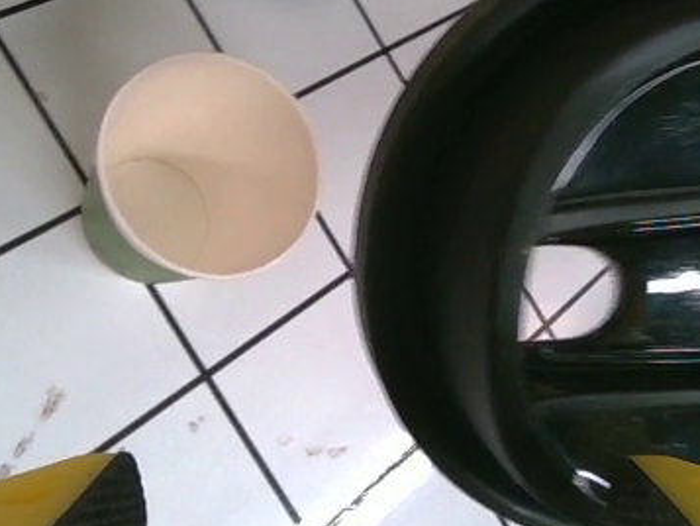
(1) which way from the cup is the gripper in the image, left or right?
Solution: Right
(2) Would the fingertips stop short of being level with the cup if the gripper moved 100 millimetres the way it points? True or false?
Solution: True
